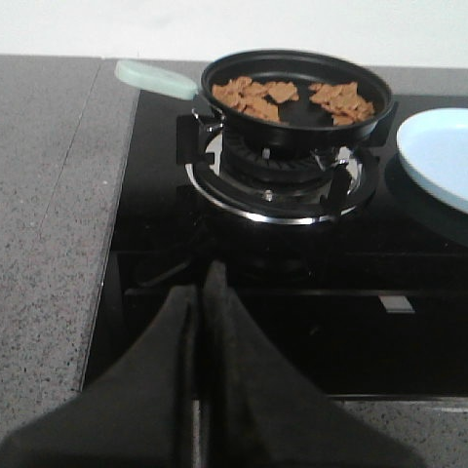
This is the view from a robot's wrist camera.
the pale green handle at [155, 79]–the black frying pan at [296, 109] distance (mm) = 138
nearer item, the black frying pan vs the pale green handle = pale green handle
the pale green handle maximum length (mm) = 63
